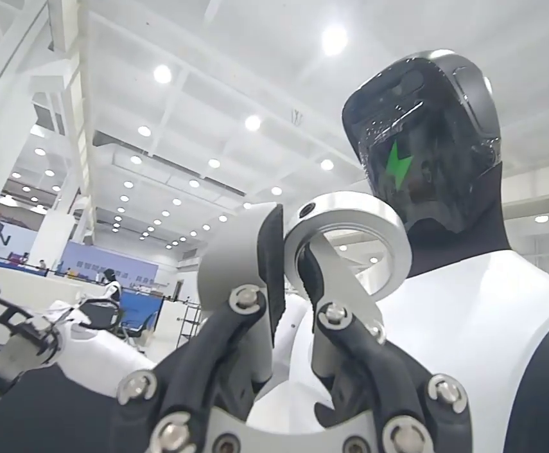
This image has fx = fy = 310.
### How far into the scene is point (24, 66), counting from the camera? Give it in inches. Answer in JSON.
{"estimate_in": 183.9}

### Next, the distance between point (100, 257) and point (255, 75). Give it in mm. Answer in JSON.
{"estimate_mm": 5375}

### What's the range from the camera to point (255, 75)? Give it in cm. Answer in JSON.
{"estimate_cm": 517.7}

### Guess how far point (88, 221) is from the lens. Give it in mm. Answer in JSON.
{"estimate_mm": 7720}

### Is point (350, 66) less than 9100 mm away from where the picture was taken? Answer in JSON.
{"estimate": true}

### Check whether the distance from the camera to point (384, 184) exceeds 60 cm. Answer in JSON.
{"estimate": false}

